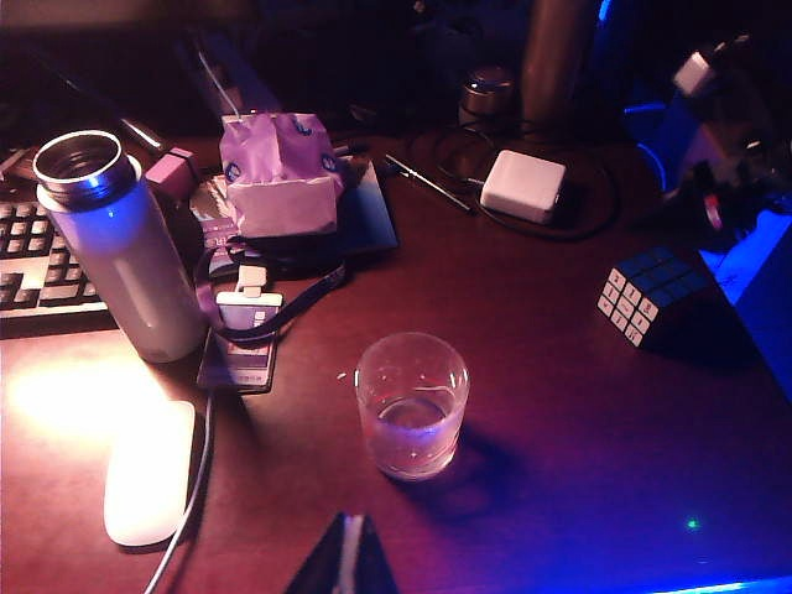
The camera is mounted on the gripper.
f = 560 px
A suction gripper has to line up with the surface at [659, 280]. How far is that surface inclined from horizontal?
about 2°
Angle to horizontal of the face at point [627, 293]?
about 89°
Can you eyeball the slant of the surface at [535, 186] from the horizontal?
about 1°
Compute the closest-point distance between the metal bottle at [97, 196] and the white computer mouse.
about 0.044 m
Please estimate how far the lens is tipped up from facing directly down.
about 39°
